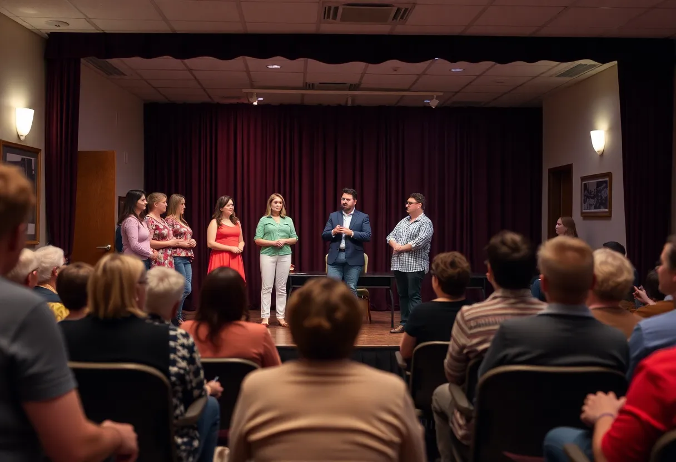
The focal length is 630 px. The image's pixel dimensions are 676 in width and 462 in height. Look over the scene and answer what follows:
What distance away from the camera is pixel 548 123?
8.68 m

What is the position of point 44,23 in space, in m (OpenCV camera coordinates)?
(-2.49, -1.77, 5.37)

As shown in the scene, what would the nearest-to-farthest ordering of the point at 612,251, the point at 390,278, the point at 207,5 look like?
the point at 612,251 → the point at 207,5 → the point at 390,278

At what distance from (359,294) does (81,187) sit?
10.8ft

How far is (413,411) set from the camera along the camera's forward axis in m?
1.28

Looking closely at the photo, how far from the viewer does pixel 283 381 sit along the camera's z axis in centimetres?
124

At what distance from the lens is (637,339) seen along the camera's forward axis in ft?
6.01

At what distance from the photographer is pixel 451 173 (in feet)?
30.5

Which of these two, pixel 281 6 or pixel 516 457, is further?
pixel 281 6

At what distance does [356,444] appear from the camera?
3.93 feet

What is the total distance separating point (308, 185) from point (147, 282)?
22.8 ft

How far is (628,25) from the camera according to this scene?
5473 millimetres

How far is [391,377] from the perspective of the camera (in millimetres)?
1261

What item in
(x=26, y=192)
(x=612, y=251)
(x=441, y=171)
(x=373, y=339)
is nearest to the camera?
(x=26, y=192)

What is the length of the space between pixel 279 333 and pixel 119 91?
3.93 m

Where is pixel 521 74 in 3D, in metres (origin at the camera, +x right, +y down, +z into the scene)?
(2.08, -1.78, 7.16)

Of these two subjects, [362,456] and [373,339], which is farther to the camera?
[373,339]

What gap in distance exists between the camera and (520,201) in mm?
9320

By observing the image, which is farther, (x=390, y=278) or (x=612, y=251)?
(x=390, y=278)

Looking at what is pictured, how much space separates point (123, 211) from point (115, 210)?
63.6 inches

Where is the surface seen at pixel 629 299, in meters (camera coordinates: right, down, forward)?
(1.65, 0.39, 3.58)

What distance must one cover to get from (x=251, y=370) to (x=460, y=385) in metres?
0.79

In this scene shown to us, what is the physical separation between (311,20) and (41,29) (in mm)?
2374
